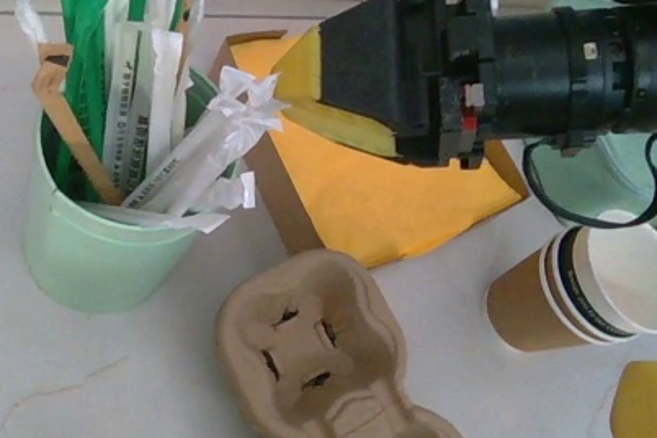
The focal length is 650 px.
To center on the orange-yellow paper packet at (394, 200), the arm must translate right.
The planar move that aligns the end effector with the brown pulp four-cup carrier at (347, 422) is 0.04 m right and 0.22 m down.
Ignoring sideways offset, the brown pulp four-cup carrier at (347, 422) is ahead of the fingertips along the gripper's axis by 0.20 m.
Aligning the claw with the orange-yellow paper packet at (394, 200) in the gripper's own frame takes 0.09 m right and 0.18 m down.
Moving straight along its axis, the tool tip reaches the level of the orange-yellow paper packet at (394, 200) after 0.38 m.
